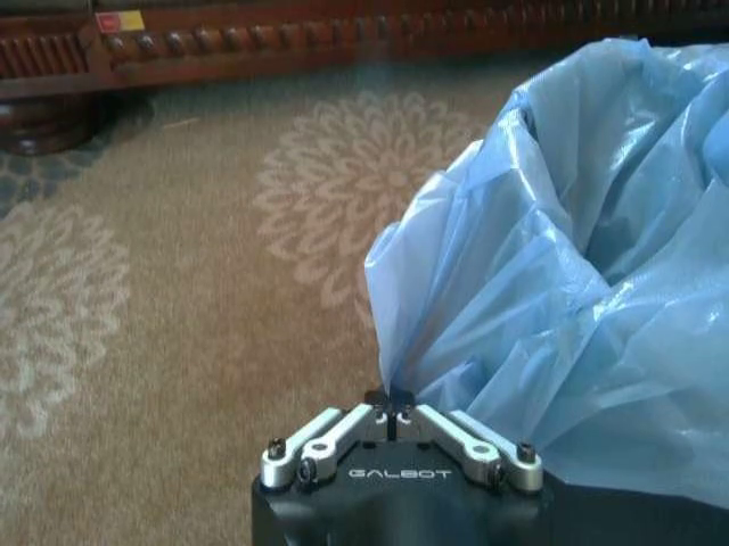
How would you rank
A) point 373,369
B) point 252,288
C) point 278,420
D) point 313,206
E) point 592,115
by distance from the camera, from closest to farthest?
point 592,115 → point 278,420 → point 373,369 → point 252,288 → point 313,206

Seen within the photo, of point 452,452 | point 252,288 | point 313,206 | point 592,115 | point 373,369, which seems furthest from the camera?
point 313,206

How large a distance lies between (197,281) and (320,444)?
1.338 feet

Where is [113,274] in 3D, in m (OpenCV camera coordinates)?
(-0.328, -0.001, 0.469)

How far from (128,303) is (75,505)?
0.18 m

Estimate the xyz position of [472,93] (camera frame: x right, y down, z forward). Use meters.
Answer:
(0.207, -0.280, 0.761)

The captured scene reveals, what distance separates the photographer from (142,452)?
354 mm

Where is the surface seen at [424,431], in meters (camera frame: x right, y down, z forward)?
(0.019, 0.042, 0.133)

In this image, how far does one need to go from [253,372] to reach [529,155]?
0.33 meters

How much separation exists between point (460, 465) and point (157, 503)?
1.070ft

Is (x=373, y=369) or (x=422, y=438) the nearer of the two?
(x=422, y=438)

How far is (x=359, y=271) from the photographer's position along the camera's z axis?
494 millimetres

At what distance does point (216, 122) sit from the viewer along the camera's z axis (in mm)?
667

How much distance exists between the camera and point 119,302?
44.7cm

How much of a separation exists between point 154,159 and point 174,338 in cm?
29.4

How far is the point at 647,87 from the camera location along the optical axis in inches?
9.14

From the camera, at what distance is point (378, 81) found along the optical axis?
771 millimetres

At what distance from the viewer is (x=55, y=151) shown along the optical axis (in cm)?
60.0

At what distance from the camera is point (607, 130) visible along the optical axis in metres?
0.23

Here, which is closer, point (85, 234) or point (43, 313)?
point (43, 313)

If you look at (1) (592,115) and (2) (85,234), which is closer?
(1) (592,115)

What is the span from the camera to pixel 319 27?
1.920 ft

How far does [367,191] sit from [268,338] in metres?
0.24
